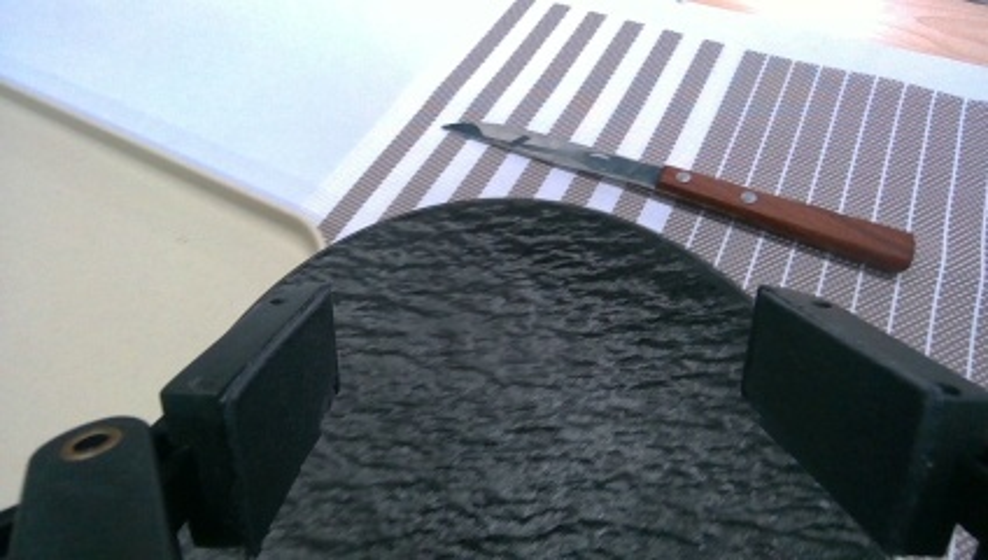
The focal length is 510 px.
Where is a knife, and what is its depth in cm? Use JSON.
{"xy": [858, 239], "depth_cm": 19.3}
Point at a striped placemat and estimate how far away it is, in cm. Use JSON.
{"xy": [858, 143], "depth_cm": 23.2}
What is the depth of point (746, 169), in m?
0.228
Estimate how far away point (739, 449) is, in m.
0.149
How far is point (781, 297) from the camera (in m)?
0.088
